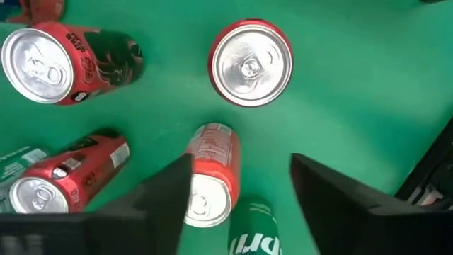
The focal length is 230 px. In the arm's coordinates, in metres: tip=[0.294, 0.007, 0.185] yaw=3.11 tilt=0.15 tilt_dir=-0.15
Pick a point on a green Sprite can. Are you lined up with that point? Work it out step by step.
Green Sprite can: pixel (253, 232)
Spot straight below the gripper: (256, 90)
Offset right in the image ≈ 0.007 m
Offset up in the image ≈ -0.152 m
Image right, in the arm's axes = (cos(yaw), sin(yaw)) = (cos(3.11), sin(3.11)) = (-1.000, 0.032)
Image up, in the arm's axes = (-sin(yaw), cos(yaw)) = (-0.032, -1.000)
Move = offset right × image right + offset up × image up = 0.007 × (-1.000, 0.032) + (-0.152) × (-0.032, -1.000) = (-0.002, 0.152) m
Target = tip + move = (0.294, 0.007) + (-0.002, 0.152) = (0.292, 0.159) m
Distance to move = √((-0.002)² + 0.152²) = 0.152 m
Lined up (within 0.02 m)? 0.152 ≥ 0.02, so no
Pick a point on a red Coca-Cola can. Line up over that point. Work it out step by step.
Red Coca-Cola can: pixel (214, 146)
Spot straight below the gripper: (256, 90)
Offset right in the image ≈ -0.037 m
Offset up in the image ≈ -0.041 m
Image right, in the arm's axes = (cos(yaw), sin(yaw)) = (cos(3.11), sin(3.11)) = (-1.000, 0.032)
Image up, in the arm's axes = (-sin(yaw), cos(yaw)) = (-0.032, -1.000)
Move = offset right × image right + offset up × image up = -0.037 × (-1.000, 0.032) + (-0.041) × (-0.032, -1.000) = (0.038, 0.040) m
Target = tip + move = (0.294, 0.007) + (0.038, 0.040) = (0.332, 0.047) m
Distance to move = √(0.038² + 0.040²) = 0.055 m
Already lined up (within 0.02 m)? 0.055 ≥ 0.02, so no
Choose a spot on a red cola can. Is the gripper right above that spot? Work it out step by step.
Red cola can: pixel (57, 186)
Spot straight below the gripper: (256, 90)
Offset right in the image ≈ -0.171 m
Offset up in the image ≈ -0.067 m
Image right, in the arm's axes = (cos(yaw), sin(yaw)) = (cos(3.11), sin(3.11)) = (-1.000, 0.032)
Image up, in the arm's axes = (-sin(yaw), cos(yaw)) = (-0.032, -1.000)
Move = offset right × image right + offset up × image up = -0.171 × (-1.000, 0.032) + (-0.067) × (-0.032, -1.000) = (0.173, 0.062) m
Target = tip + move = (0.294, 0.007) + (0.173, 0.062) = (0.467, 0.069) m
Distance to move = √(0.173² + 0.062²) = 0.184 m
Lined up (within 0.02 m)? 0.184 ≥ 0.02, so no
